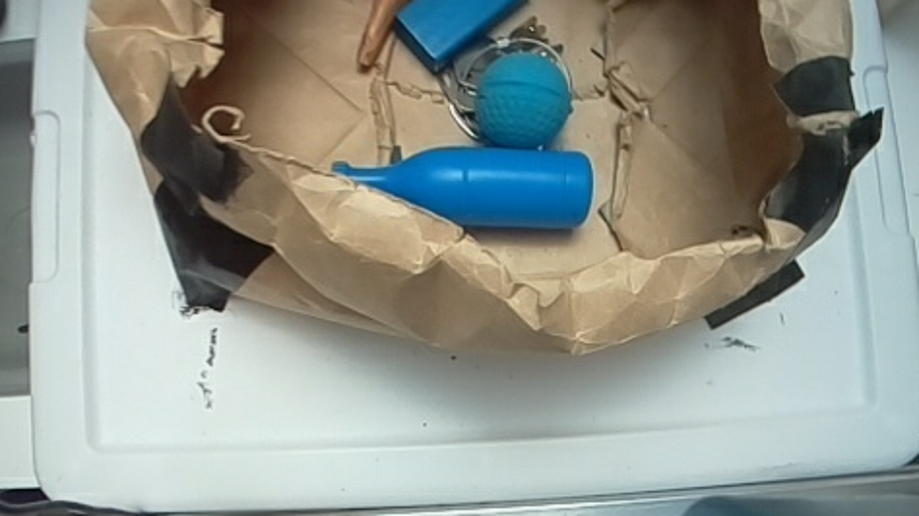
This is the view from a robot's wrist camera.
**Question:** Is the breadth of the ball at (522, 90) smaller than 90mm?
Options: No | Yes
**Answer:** Yes

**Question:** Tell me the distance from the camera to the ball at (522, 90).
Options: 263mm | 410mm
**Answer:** 263mm

